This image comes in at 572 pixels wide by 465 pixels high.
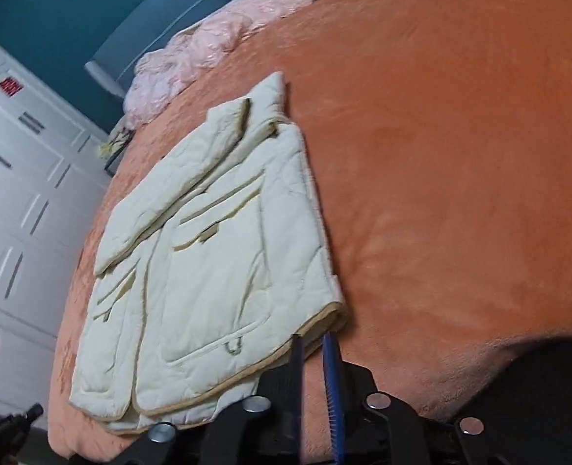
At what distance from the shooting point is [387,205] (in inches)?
8.68

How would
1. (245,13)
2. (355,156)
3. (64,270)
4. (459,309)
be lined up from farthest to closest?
(64,270)
(245,13)
(355,156)
(459,309)

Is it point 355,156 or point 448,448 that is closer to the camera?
point 448,448

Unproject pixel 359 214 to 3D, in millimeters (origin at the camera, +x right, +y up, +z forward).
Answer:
(57, 14, 233)

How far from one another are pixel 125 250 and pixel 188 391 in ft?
1.156

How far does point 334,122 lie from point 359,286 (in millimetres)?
212

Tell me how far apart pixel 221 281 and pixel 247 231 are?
5.0 centimetres

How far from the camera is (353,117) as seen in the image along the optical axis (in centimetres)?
31.5

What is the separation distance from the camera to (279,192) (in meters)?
0.271

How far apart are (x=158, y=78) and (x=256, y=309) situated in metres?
1.566

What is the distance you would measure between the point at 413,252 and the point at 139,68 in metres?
1.880

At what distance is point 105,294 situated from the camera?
0.431 m

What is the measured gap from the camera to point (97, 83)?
1.723 metres

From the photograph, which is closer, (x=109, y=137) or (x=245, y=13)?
(x=245, y=13)

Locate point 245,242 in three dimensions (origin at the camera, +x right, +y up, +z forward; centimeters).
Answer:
(-3.4, -0.8, 25.7)

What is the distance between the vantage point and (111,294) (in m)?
0.404

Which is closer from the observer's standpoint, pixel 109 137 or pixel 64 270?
pixel 64 270

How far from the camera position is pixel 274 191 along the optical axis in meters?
0.275

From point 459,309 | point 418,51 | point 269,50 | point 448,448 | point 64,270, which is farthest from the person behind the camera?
point 64,270

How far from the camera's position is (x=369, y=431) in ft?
0.211

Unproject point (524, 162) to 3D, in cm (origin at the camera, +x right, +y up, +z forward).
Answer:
(16.7, 5.6, 16.5)

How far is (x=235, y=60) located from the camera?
3.216 feet

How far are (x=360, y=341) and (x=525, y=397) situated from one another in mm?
104
